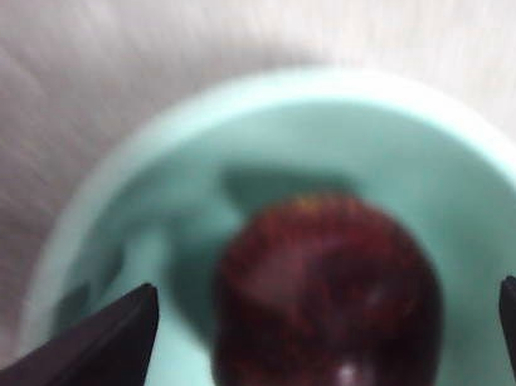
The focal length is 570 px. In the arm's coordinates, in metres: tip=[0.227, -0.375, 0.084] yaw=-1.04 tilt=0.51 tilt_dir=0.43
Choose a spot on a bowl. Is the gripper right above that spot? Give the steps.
Bowl: at (259, 140)
Going straight down, the gripper lands at: (336, 296)
Gap right in the image ≈ -0.019 m
Gap up in the image ≈ 0.038 m
Image right, in the arm's axes = (cos(yaw), sin(yaw)) = (cos(-1.04), sin(-1.04)) = (0.506, -0.862)
Image up, in the arm's axes = (-sin(yaw), cos(yaw)) = (0.862, 0.506)
Move = gap right · image right + gap up · image up = -0.019 · (0.506, -0.862) + 0.038 · (0.862, 0.506) = (0.023, 0.036) m
New position = tip + move = (0.227, -0.375) + (0.023, 0.036) = (0.250, -0.339) m
Distance to move = √(0.023² + 0.036²) = 0.043 m
Lined up (within 0.02 m)? 0.043 ≥ 0.02, so no
